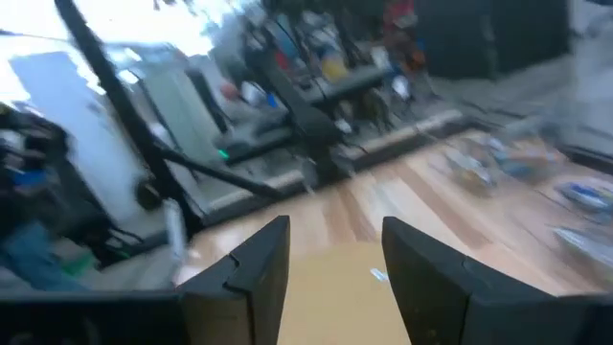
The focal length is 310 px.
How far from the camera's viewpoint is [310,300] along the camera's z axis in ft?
1.380

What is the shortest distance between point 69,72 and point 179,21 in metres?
1.485

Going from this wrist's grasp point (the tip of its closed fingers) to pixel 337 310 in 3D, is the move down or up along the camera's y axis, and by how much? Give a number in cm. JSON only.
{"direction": "down", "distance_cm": 15.2}

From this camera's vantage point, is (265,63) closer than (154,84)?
Yes

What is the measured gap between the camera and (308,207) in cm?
68.8

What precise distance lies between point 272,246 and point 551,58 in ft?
15.936

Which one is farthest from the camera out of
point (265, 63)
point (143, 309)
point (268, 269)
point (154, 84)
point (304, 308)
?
point (154, 84)

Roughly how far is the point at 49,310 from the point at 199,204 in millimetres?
834

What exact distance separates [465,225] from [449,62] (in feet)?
13.841

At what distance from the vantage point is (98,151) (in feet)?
12.426

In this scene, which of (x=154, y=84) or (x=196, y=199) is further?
(x=154, y=84)

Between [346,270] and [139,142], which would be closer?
[346,270]

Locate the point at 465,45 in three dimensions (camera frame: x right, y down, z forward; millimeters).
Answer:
(1967, -1611, 3872)

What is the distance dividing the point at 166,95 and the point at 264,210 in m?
4.040

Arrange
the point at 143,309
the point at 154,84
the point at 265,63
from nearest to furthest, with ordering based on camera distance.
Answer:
the point at 143,309
the point at 265,63
the point at 154,84

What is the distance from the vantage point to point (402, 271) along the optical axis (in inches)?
3.48

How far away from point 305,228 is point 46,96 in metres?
4.157

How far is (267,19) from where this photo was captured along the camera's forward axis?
0.610 metres

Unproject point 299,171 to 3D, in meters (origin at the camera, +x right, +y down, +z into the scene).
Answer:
(-0.023, -0.008, 0.830)

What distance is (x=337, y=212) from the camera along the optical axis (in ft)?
2.025

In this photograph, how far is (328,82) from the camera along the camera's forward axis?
51.75 inches

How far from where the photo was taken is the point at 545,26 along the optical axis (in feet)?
11.742

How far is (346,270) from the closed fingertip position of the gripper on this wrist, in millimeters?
363

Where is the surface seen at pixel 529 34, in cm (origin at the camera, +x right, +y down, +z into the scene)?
(260.5, -163.9, 363.0)

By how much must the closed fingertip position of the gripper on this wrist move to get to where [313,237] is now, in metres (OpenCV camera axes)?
(0.000, 0.096, 0.458)

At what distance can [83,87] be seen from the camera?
3.754 metres

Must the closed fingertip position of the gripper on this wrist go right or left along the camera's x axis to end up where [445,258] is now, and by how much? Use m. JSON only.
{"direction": "right", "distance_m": 0.022}
